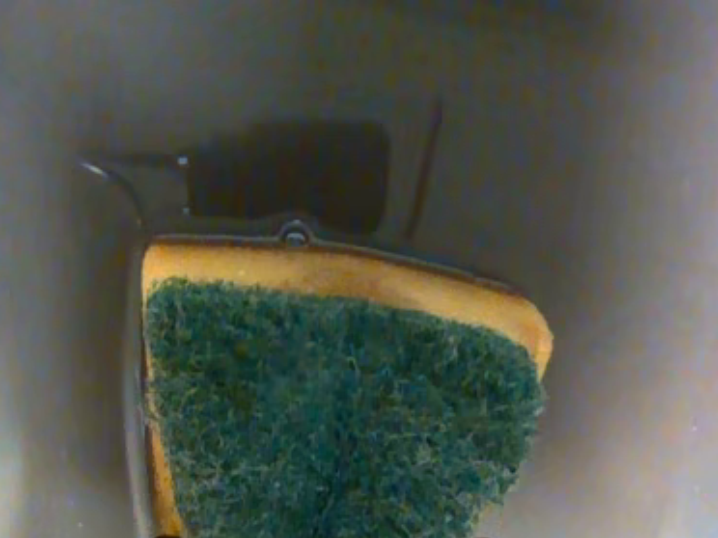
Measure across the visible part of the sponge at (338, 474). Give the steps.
Real span ≈ 4.5 cm
Edge pixels: (155, 474), (516, 474)
Span in pixels = 516 - 155 = 361 px
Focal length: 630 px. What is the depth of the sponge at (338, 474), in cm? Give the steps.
Distance = focal length · real span / span in pixels = 630 · 4.5 / 361 = 7.9 cm
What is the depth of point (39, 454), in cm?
10.3
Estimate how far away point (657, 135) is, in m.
0.098
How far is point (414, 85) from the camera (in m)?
0.094
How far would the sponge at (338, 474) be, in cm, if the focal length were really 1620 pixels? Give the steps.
Distance = focal length · real span / span in pixels = 1620 · 4.5 / 361 = 20.2 cm
